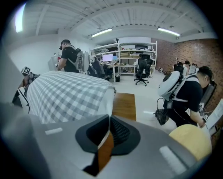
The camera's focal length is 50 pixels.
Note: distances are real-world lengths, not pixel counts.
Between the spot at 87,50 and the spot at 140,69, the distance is 306cm.
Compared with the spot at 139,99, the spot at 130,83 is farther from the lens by 76cm.
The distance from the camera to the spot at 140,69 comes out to 159cm.
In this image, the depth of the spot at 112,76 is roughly 261cm.
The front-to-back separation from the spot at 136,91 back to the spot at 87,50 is 107cm.
